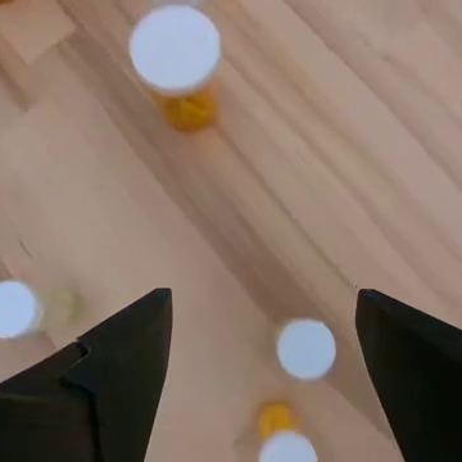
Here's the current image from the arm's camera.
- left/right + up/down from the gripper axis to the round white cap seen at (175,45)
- You'd move 39 mm to the left and 71 mm up.
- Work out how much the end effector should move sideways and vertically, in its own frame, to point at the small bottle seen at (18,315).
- The sideways and vertical offset from the gripper's axis to the small bottle seen at (18,315) is 110 mm to the left and 49 mm down.
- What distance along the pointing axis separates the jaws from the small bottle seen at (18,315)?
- Something like 73 mm.
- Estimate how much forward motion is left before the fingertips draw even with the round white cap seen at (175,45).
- I'd say 134 mm.
